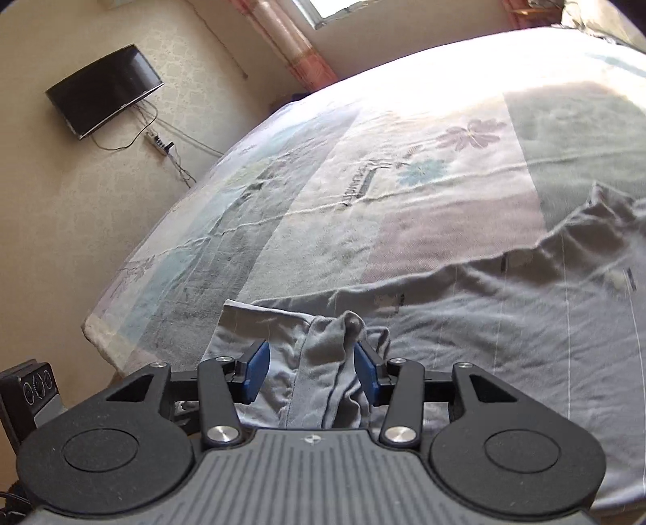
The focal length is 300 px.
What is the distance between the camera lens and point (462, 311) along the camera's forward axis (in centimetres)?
18.6

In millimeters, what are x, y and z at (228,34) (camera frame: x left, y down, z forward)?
(748, -2142, 1930)

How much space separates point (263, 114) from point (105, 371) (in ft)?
7.626

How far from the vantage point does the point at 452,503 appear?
0.116 feet

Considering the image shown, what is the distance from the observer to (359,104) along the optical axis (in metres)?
0.712

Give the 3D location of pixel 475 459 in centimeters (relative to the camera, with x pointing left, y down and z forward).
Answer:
(-3.1, 3.5, 4.4)

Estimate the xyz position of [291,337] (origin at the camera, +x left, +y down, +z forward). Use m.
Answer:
(0.019, 0.051, 0.254)

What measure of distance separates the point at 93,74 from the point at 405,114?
6.077 feet

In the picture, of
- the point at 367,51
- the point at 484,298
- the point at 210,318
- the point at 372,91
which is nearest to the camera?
the point at 484,298

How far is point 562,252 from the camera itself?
0.158m

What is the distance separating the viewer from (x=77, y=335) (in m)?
1.230

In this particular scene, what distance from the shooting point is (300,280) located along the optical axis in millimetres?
324

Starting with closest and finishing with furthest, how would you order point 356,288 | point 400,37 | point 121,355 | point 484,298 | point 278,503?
point 278,503 → point 484,298 → point 356,288 → point 121,355 → point 400,37

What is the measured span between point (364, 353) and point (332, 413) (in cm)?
8.3

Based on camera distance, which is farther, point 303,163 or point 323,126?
point 323,126

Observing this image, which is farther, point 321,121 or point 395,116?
point 321,121

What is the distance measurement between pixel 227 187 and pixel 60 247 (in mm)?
1167

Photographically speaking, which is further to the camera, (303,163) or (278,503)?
(303,163)

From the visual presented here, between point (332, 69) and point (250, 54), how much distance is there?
0.749m

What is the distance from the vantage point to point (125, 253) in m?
1.481

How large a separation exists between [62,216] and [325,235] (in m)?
1.618

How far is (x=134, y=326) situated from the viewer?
53.2 cm

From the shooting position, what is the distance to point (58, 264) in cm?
116.6
